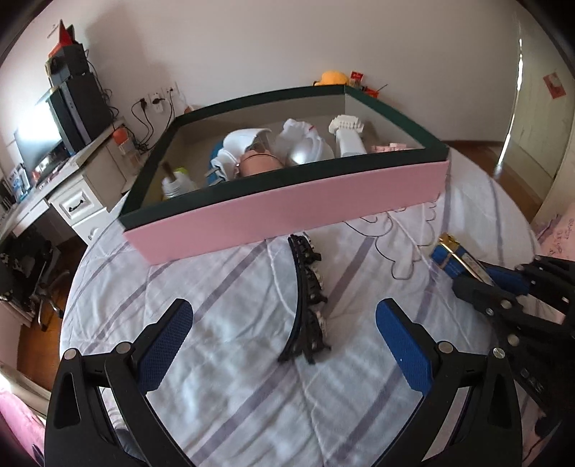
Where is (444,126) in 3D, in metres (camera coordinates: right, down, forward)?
(1.418, -0.965, 1.363)

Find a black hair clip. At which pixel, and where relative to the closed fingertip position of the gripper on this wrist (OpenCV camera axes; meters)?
(307, 302), offset (0.015, 0.004, -0.005)

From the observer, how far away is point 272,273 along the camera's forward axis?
15.2cm

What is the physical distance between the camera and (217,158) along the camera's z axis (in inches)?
7.28

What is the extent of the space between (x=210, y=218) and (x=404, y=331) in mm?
134

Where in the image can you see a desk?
(69,180)

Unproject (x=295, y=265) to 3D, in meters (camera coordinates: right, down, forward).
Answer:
(0.009, 0.020, 0.150)

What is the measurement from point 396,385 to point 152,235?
191mm

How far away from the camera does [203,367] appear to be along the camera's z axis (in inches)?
4.41

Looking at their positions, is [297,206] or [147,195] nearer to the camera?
[297,206]

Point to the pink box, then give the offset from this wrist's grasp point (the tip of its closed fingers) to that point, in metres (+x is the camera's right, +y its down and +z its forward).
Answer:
(288, 216), offset (0.005, -0.050, 0.029)

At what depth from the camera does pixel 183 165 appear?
0.870 feet

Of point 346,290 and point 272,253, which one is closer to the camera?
point 346,290

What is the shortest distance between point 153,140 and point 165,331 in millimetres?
1323

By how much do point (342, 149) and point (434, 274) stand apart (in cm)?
12.4

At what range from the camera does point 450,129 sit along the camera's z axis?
55.00 inches

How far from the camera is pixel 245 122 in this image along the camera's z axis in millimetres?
307

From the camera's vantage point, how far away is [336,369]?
105 mm

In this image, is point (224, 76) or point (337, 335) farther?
point (224, 76)

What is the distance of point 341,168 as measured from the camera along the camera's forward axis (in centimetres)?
13.9
